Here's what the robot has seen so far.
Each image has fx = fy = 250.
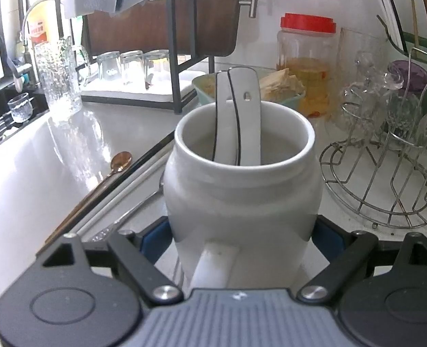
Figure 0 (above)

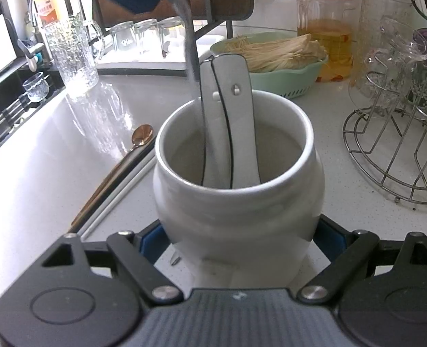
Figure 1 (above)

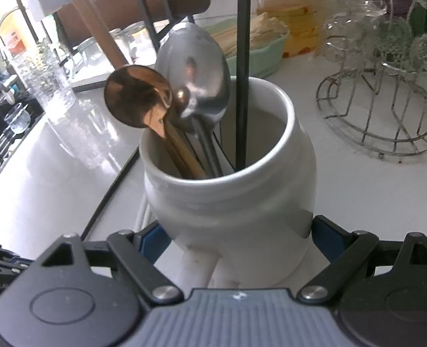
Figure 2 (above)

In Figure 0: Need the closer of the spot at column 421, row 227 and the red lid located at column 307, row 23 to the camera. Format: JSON {"result": "spot at column 421, row 227"}
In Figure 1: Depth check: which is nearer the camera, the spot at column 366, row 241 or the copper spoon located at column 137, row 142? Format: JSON {"result": "spot at column 366, row 241"}
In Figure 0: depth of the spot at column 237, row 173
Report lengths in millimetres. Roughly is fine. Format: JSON {"result_mm": 83}
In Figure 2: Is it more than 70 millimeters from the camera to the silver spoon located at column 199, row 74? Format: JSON {"result": true}
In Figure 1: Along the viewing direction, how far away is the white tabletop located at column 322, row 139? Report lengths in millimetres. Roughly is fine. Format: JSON {"result_mm": 271}
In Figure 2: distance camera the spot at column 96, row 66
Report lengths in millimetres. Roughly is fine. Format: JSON {"result_mm": 497}
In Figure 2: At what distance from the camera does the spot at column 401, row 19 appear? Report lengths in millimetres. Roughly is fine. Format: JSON {"result_mm": 174}
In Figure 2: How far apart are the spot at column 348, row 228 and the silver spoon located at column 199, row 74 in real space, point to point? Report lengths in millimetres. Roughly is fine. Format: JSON {"result_mm": 169}
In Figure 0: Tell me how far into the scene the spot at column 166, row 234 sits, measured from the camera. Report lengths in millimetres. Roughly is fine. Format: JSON {"result_mm": 117}
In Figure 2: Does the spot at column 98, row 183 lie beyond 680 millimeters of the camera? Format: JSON {"result": false}
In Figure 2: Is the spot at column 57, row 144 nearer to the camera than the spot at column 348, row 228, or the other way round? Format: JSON {"result": "spot at column 348, row 228"}
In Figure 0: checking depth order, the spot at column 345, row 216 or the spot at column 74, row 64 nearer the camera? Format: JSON {"result": "spot at column 345, row 216"}
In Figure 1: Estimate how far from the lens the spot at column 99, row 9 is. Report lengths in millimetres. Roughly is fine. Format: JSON {"result_mm": 446}
